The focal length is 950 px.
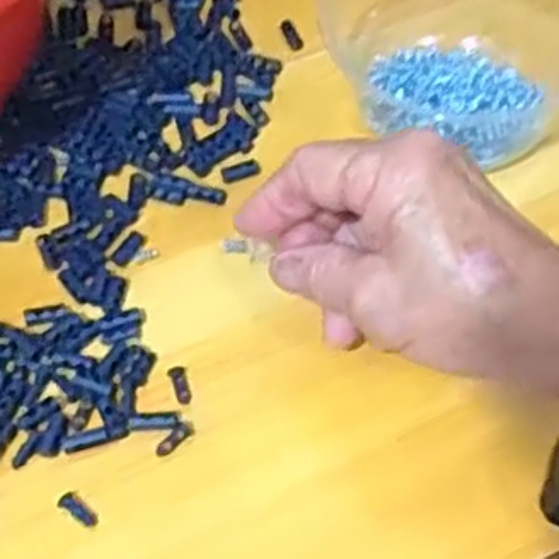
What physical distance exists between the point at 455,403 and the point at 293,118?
184 mm

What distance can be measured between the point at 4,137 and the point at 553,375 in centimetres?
31.5

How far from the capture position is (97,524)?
1.221ft

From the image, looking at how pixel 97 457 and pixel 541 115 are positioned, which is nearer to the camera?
pixel 97 457

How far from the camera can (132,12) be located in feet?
1.85

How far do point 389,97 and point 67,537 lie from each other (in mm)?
271

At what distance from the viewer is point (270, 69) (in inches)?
20.99

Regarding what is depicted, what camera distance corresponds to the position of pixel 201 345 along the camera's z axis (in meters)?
0.42

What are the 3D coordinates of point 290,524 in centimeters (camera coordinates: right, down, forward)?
(0.4, 10.0, 38.2)

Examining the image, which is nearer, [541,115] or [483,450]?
[483,450]

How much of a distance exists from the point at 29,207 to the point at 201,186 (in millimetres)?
83

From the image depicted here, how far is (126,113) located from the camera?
51.0 centimetres

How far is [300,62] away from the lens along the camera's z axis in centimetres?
53.3

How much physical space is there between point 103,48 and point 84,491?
26.6cm

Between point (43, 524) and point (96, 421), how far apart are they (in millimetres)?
49

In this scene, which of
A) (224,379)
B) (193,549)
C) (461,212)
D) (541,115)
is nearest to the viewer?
(461,212)

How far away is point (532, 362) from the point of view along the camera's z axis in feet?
1.03

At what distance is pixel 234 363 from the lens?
1.365ft

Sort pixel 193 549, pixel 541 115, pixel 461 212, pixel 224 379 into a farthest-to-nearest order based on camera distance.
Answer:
pixel 541 115 → pixel 224 379 → pixel 193 549 → pixel 461 212

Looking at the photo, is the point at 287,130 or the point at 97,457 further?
the point at 287,130

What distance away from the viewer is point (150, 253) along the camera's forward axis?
1.496ft

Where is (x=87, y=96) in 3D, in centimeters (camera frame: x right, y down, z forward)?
(-9.9, -9.3, 51.8)

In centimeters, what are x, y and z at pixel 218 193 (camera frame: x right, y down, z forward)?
(-2.9, -4.1, 47.6)
